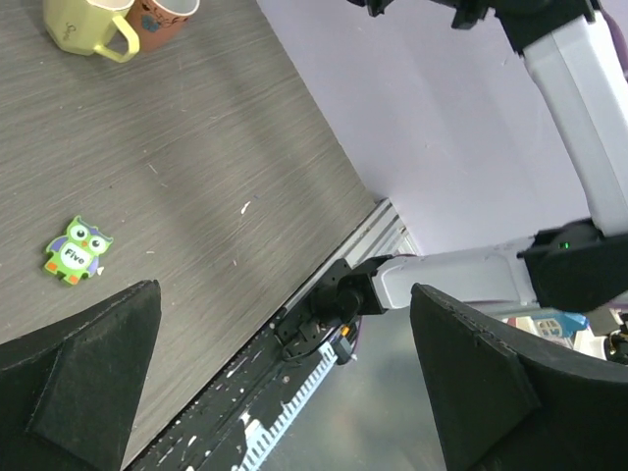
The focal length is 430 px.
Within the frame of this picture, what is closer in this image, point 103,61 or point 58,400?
point 58,400

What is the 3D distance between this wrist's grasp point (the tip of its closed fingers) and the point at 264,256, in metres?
0.504

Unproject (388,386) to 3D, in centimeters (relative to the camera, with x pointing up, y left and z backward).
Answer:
(-26.9, -13.1, -76.1)

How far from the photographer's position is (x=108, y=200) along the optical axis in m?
0.506

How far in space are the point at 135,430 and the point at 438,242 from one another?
0.658 meters

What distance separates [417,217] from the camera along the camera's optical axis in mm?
888

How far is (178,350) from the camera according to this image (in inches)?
20.48

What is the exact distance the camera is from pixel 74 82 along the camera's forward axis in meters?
0.511

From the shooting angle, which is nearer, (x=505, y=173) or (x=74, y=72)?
(x=74, y=72)

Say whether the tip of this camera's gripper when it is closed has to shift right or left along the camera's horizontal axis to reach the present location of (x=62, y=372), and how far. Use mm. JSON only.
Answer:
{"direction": "left", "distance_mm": 40}

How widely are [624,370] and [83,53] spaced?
0.607m

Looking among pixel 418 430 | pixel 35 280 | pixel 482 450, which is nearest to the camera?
pixel 482 450

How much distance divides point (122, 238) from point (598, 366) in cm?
51.7

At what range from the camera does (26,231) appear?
437 mm

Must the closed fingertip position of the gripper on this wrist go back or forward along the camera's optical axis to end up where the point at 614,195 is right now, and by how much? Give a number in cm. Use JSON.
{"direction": "forward", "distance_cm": 23.0}

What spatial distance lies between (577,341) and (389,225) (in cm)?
65.3

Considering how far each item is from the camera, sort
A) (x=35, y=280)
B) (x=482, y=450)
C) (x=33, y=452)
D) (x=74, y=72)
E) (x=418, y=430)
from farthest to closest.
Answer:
1. (x=418, y=430)
2. (x=74, y=72)
3. (x=35, y=280)
4. (x=482, y=450)
5. (x=33, y=452)

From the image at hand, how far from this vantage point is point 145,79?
58.0cm

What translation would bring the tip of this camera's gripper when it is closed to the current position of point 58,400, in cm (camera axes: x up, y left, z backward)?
(-1.4, 4.1, 6.8)

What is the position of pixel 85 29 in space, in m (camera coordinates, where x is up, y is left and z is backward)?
(0.235, 0.261, -0.468)

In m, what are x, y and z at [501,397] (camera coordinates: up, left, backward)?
(-0.033, -0.037, -0.086)

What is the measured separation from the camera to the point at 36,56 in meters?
0.487

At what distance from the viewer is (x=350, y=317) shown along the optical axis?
0.600 metres

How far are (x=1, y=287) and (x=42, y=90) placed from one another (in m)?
0.236

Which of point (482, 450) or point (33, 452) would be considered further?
point (482, 450)

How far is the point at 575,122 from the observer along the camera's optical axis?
1.214 feet

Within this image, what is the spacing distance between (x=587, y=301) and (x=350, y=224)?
444mm
